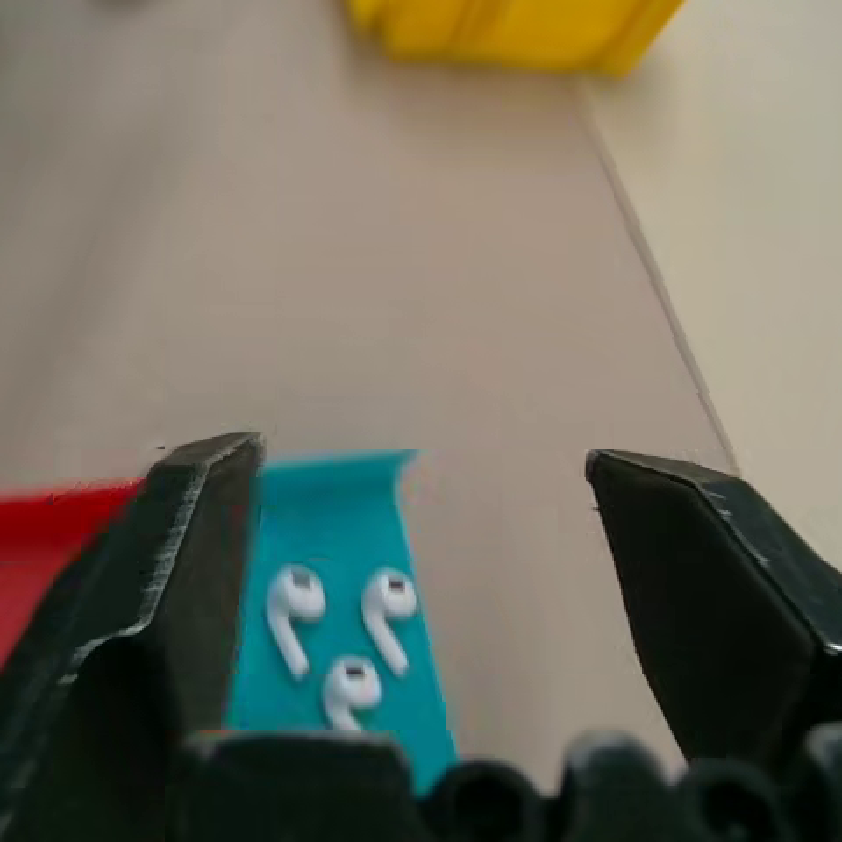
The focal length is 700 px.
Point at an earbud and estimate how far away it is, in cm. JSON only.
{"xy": [386, 597], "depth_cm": 20.3}
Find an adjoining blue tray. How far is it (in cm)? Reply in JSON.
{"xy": [348, 513], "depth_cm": 21.4}
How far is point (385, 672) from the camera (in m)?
0.20
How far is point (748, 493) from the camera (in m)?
0.07
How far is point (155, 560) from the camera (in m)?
0.06
